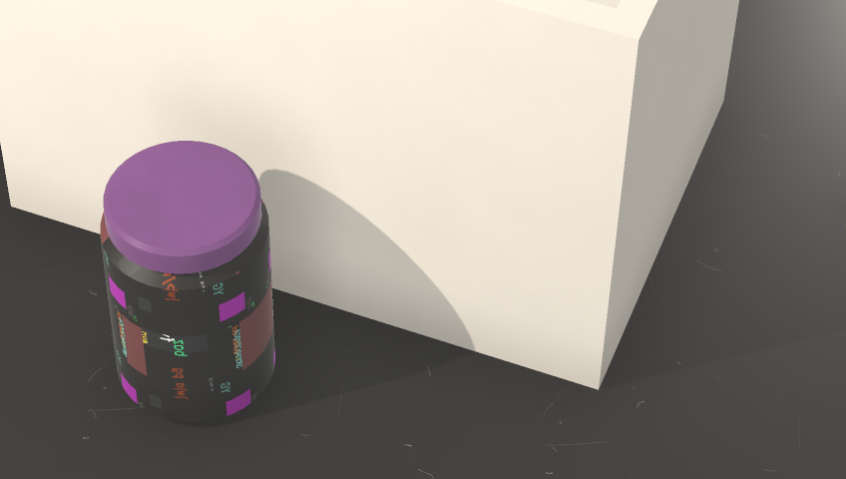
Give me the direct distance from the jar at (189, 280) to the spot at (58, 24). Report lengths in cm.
13.7 cm

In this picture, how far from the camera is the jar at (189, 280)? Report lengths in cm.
100.3 cm

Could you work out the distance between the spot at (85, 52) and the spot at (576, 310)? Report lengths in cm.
24.5 cm

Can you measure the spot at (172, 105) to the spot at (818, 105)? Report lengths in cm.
34.8 cm

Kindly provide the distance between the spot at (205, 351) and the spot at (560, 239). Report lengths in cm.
16.0 cm

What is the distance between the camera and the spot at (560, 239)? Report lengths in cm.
103.0 cm

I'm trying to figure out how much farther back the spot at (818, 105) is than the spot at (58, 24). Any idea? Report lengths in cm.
16.5 cm

